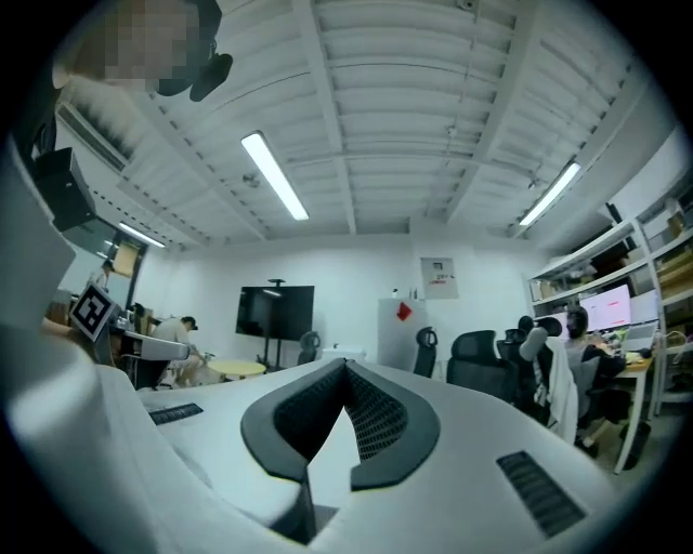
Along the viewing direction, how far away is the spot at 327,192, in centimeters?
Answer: 278.4 cm
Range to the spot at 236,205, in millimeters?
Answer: 2576 mm
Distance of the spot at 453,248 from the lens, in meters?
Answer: 2.985 m
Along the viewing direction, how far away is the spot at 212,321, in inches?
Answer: 127.1 in
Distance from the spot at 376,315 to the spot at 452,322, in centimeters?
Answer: 139.4 cm
